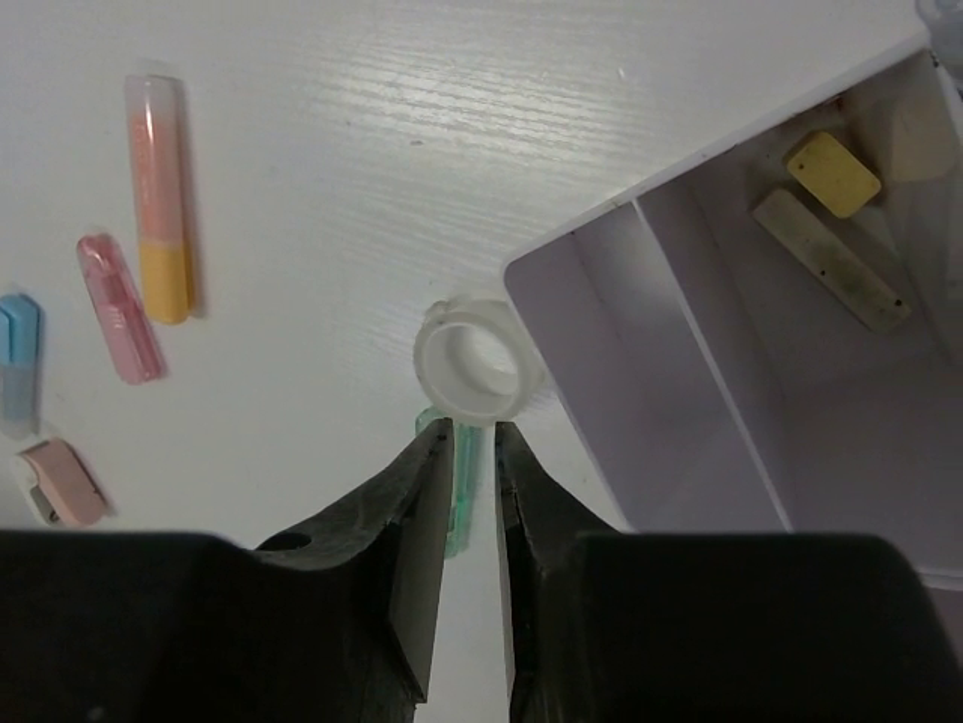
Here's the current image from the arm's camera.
Along the direction of approach, how far does the orange highlighter at (x=152, y=113) lie ahead of the tips?
170 mm.
How far does the hand have to reach forward to get level with the blue highlighter at (x=18, y=312)?
167 mm.
Is the white four-compartment tray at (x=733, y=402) left or right of the robot hand?
Right.
